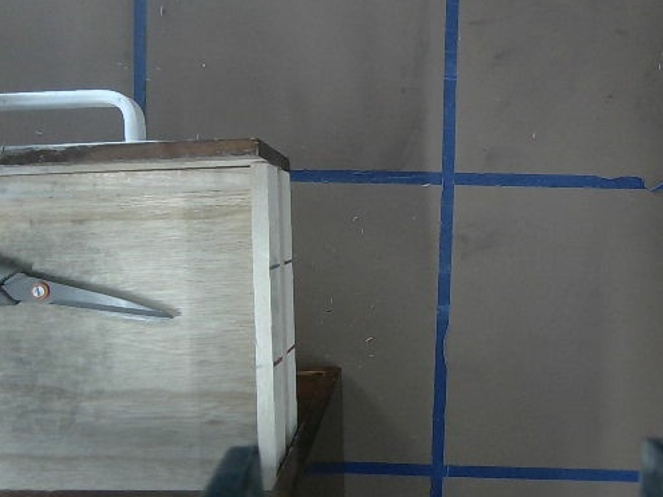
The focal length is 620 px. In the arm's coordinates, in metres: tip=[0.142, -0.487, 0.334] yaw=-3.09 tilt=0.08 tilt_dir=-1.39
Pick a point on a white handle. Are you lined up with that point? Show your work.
White handle: pixel (12, 102)
Where the gripper would land: (424, 295)
Offset right in the picture ~ -0.232 m
Offset up in the picture ~ 0.132 m
Picture right, in the arm's axes = (cos(yaw), sin(yaw)) = (cos(-3.09), sin(-3.09)) = (-0.999, -0.052)
Picture up, in the arm's axes = (-sin(yaw), cos(yaw)) = (0.052, -0.999)
Move = offset right * picture right + offset up * picture up = -0.232 * (-0.999, -0.052) + 0.132 * (0.052, -0.999) = (0.239, -0.120) m
Goal = tip + move = (0.142, -0.487) + (0.239, -0.120) = (0.381, -0.607) m
Distance to move = sqrt(0.239**2 + (-0.120)**2) = 0.267 m
Lined up (within 0.02 m)? 0.267 >= 0.02, so no
